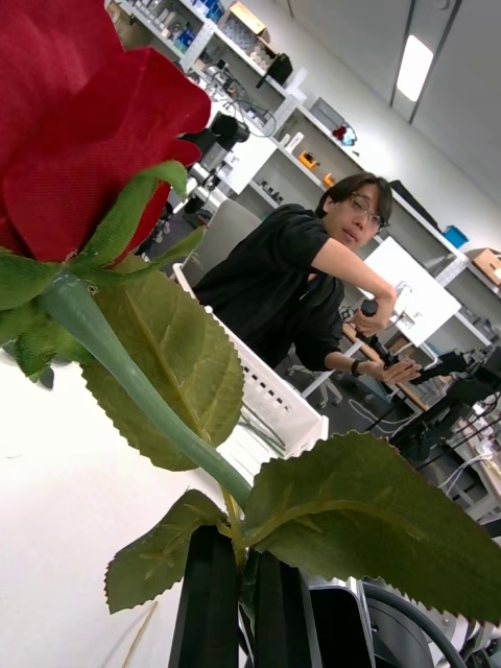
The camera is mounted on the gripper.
- Is a slotted white box in the frame? (yes/no)
- Yes
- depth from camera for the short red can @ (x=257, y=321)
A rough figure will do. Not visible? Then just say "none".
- none
